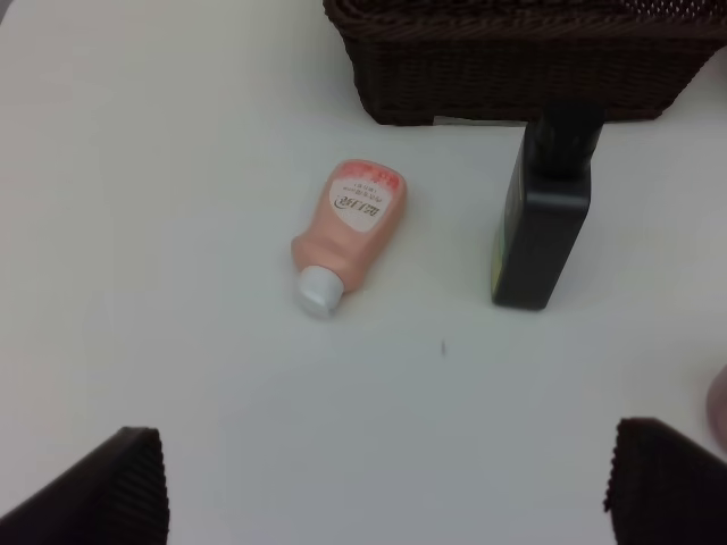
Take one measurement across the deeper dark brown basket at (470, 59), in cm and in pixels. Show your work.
Actual size: about 24.4 cm
Opposite edges: (352, 62), (704, 62)
Apparent size = 704 - 352 = 352 px
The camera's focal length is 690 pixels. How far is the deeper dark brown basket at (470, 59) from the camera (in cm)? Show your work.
Distance from the camera = focal length * actual size / apparent size = 690 * 24.4 / 352 = 47.8 cm
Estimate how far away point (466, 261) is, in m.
0.456
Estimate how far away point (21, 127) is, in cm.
51.0
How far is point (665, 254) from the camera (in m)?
0.464
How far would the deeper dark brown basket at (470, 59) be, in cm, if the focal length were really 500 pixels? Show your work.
Distance from the camera = focal length * actual size / apparent size = 500 * 24.4 / 352 = 34.7 cm
